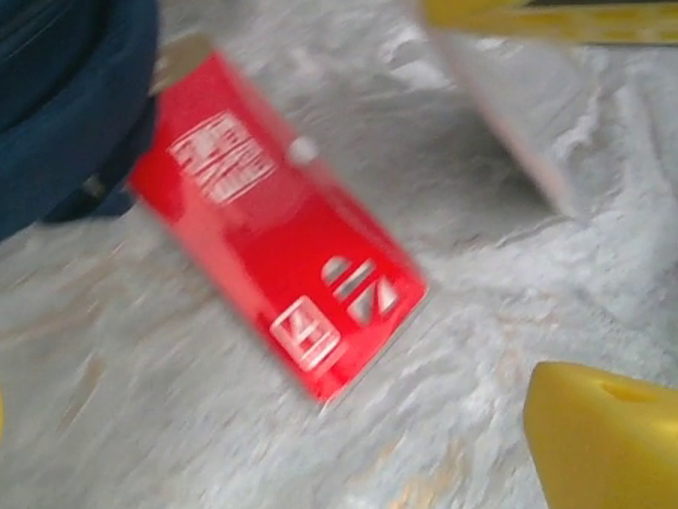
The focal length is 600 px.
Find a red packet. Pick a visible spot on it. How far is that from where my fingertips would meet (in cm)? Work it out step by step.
Where the fingertips would meet: pixel (260, 397), depth ≈ 9.3 cm
Red packet: pixel (276, 243), depth ≈ 24.3 cm
Ahead = object depth − fingertip depth = 24.3 − 9.3 = 15.0 cm
Right of the fingertips ≈ 0.8 cm
Down from the fingertips ≈ -0.7 cm
Total distance = √(ahead² + right² + down²) = √(15.0² + 0.8² + (-0.7)²) = 15.0 cm
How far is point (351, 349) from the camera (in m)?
0.23
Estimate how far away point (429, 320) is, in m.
0.26
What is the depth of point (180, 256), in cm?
23.6
